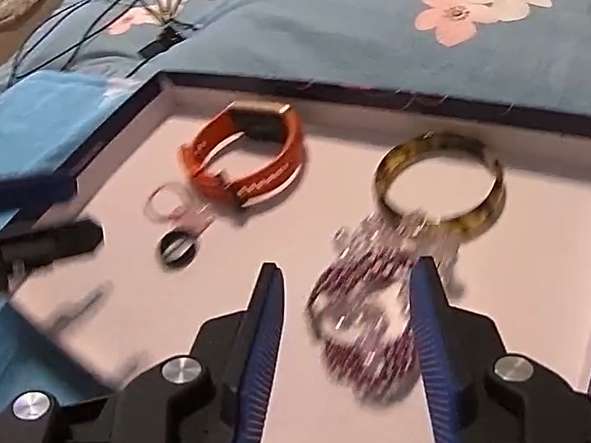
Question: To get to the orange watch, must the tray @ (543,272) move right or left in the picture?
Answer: left

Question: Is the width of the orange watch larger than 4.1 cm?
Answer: Yes.

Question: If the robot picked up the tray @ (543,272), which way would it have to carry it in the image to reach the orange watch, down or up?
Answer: up

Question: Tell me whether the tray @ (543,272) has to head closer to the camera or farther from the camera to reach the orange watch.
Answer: farther

